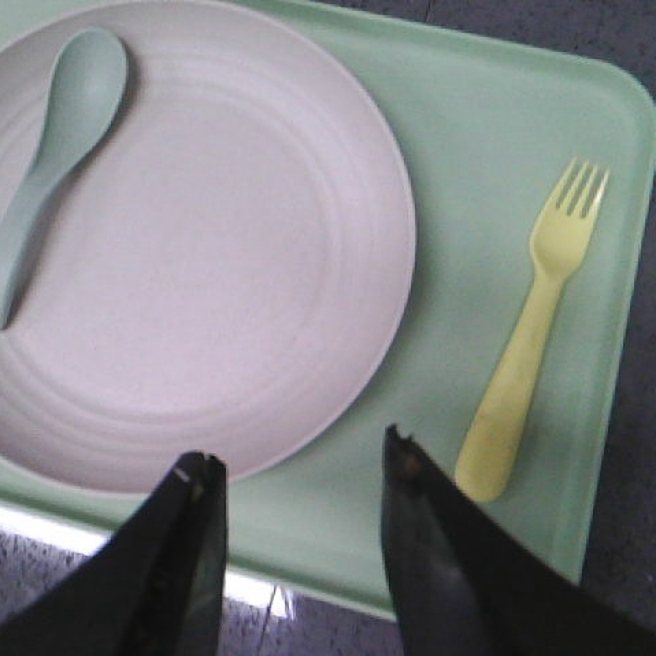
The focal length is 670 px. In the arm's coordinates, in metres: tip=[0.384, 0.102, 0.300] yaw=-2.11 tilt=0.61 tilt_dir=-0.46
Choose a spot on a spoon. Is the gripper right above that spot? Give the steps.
Spoon: pixel (91, 69)
Where the gripper would land: (329, 487)
Gap right in the image ≈ -0.102 m
Gap up in the image ≈ 0.190 m
Image right, in the arm's axes = (cos(yaw), sin(yaw)) = (cos(-2.11), sin(-2.11)) = (-0.513, -0.858)
Image up, in the arm's axes = (-sin(yaw), cos(yaw)) = (0.858, -0.513)
Move = gap right × image right + gap up × image up = -0.102 × (-0.513, -0.858) + 0.190 × (0.858, -0.513) = (0.215, -0.010) m
Target = tip + move = (0.384, 0.102) + (0.215, -0.010) = (0.599, 0.092) m
Distance to move = √(0.215² + (-0.010)²) = 0.215 m
Lined up (within 0.02 m)? 0.215 ≥ 0.02, so no
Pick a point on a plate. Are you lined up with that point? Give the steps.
Plate: pixel (212, 307)
Where the gripper would land: (329, 487)
Gap right in the image ≈ -0.050 m
Gap up in the image ≈ 0.081 m
Image right, in the arm's axes = (cos(yaw), sin(yaw)) = (cos(-2.11), sin(-2.11)) = (-0.513, -0.858)
Image up, in the arm's axes = (-sin(yaw), cos(yaw)) = (0.858, -0.513)
Move = gap right × image right + gap up × image up = -0.050 × (-0.513, -0.858) + 0.081 × (0.858, -0.513) = (0.095, 0.001) m
Target = tip + move = (0.384, 0.102) + (0.095, 0.001) = (0.479, 0.103) m
Distance to move = √(0.095² + 0.001²) = 0.095 m
Lined up (within 0.02 m)? 0.095 ≥ 0.02, so no
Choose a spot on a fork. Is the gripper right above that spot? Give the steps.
Fork: pixel (564, 219)
Where the gripper would land: (329, 487)
Gap right in the image ≈ 0.110 m
Gap up in the image ≈ 0.116 m
Image right, in the arm's axes = (cos(yaw), sin(yaw)) = (cos(-2.11), sin(-2.11)) = (-0.513, -0.858)
Image up, in the arm's axes = (-sin(yaw), cos(yaw)) = (0.858, -0.513)
Move = gap right × image right + gap up × image up = 0.110 × (-0.513, -0.858) + 0.116 × (0.858, -0.513) = (0.043, -0.154) m
Target = tip + move = (0.384, 0.102) + (0.043, -0.154) = (0.427, -0.052) m
Distance to move = √(0.043² + (-0.154)²) = 0.160 m
Lined up (within 0.02 m)? 0.160 ≥ 0.02, so no
